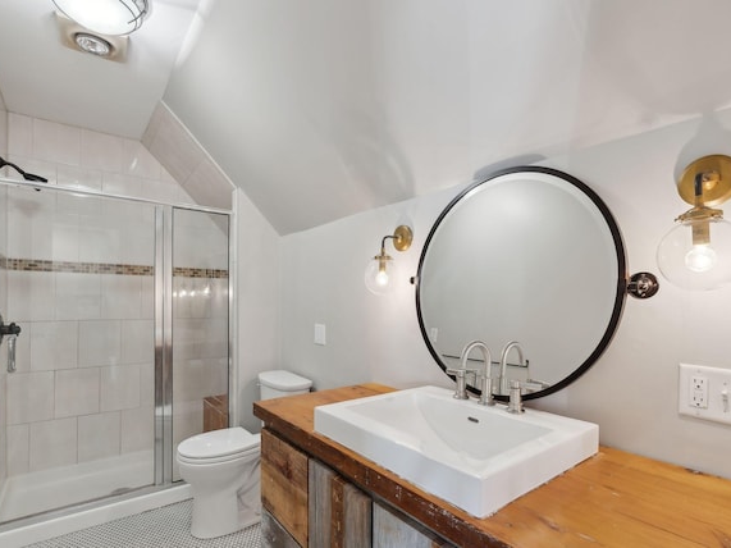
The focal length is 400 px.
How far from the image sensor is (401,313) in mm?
1752

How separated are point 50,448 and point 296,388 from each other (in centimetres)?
166

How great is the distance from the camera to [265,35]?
1.52 meters

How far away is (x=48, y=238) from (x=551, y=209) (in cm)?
284

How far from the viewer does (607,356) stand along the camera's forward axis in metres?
1.09

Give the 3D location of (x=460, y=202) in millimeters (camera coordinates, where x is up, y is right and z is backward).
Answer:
(266, 356, -1488)

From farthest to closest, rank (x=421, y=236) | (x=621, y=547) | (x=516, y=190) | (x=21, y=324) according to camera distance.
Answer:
(x=21, y=324) → (x=421, y=236) → (x=516, y=190) → (x=621, y=547)

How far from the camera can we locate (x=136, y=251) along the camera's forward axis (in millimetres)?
2695

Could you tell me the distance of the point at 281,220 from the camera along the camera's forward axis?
2565 mm

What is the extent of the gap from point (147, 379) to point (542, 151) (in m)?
2.72

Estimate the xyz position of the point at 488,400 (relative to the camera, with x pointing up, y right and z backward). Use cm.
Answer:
(-39, 38, -124)

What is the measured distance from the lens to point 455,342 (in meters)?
1.50

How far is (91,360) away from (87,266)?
0.61m

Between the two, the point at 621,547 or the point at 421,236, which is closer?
the point at 621,547

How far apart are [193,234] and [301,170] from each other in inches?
42.3

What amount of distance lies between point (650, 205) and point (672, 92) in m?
0.27

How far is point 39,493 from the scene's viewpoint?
2342 millimetres

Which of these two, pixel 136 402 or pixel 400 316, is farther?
pixel 136 402

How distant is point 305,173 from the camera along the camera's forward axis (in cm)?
203

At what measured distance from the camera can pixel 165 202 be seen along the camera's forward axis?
2.51 m

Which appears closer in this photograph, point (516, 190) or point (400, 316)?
point (516, 190)

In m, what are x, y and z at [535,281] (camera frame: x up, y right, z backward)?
(-0.02, 0.55, -1.27)

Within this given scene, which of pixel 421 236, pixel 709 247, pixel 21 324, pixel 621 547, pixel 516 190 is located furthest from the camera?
pixel 21 324
